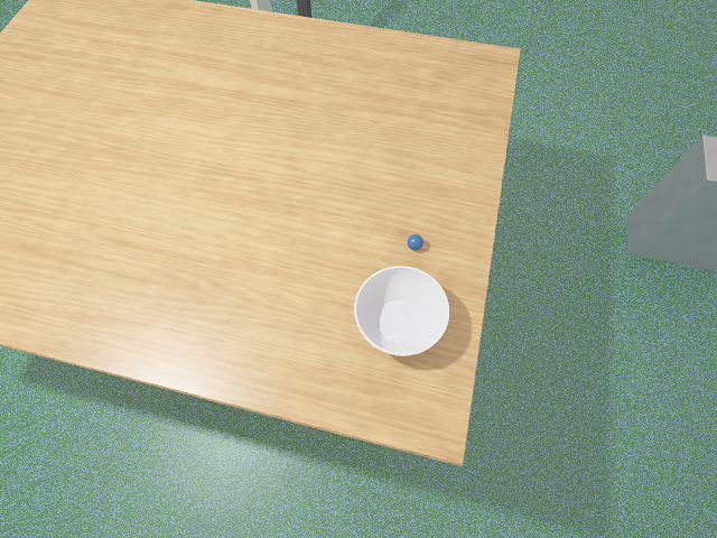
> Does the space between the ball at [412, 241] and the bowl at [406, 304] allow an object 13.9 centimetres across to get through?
no
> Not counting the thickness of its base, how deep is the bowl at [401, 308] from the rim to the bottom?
approx. 7.5 centimetres
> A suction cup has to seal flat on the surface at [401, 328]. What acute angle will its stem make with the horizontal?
approx. 90°
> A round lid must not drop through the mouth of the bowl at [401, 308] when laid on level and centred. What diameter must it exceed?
approx. 18.3 centimetres
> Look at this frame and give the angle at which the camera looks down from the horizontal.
approx. 64°
